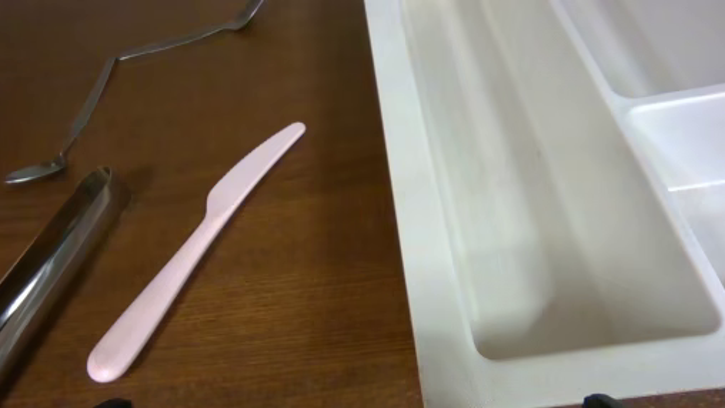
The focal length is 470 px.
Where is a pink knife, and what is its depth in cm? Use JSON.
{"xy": [117, 350], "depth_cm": 21.7}
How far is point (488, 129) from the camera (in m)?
0.26
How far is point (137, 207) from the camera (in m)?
0.27
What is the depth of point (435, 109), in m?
0.27
